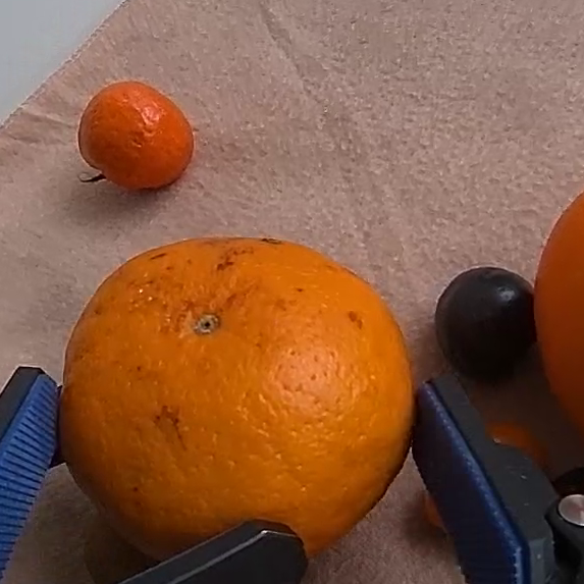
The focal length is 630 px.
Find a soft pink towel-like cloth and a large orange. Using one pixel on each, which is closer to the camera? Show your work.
Soft pink towel-like cloth: at (403, 57), depth ≈ 21.1 cm
Large orange: at (237, 379), depth ≈ 9.9 cm
Depths: 9.9 < 21.1
Closer to the camera: large orange
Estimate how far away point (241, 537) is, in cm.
8.5
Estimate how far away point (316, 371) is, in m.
0.100
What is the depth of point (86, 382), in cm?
11.0
